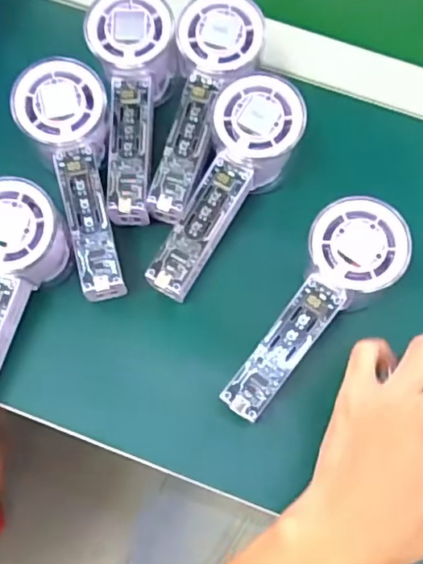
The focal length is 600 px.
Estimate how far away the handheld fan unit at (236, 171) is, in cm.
38.7
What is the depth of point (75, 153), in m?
0.368
